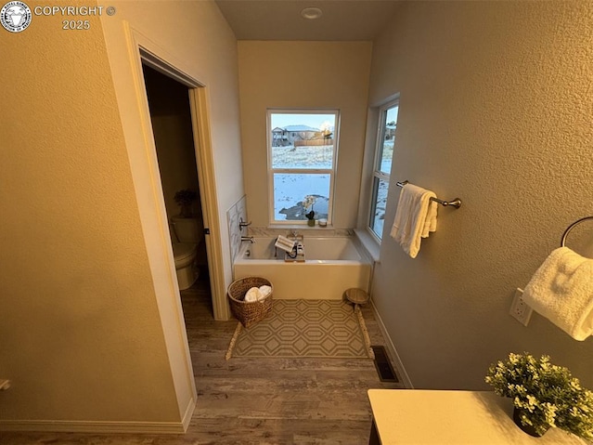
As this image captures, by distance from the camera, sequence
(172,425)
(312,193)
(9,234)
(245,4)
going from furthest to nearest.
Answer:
(312,193) > (245,4) > (172,425) > (9,234)

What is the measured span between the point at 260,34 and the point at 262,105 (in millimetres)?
640

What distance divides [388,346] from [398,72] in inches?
86.6

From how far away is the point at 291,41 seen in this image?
2.44 metres

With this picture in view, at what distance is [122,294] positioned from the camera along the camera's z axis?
1007 millimetres

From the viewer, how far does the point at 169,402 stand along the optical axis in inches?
48.6

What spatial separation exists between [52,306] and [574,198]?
199cm

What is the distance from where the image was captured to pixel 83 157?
82 cm

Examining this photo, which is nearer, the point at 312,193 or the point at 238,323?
the point at 238,323

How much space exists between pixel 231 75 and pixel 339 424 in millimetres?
2935

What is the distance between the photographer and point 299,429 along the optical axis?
1.32 metres

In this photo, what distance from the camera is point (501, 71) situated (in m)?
0.89

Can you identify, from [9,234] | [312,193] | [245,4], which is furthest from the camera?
[312,193]

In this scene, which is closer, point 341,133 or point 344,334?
point 344,334

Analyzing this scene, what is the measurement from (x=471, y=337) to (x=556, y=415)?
545 mm

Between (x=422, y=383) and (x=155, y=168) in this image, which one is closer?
(x=155, y=168)

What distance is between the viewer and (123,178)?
0.85m

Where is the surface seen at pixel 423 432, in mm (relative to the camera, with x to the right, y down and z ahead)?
(331, 546, 593)

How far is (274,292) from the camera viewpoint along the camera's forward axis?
244cm

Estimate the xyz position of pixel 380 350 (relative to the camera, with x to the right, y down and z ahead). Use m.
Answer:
(0.69, 1.04, 1.85)

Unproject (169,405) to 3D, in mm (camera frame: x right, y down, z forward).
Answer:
(-696, 1000, 1242)

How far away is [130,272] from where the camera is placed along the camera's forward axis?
972mm

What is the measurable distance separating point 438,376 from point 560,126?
1.27 metres
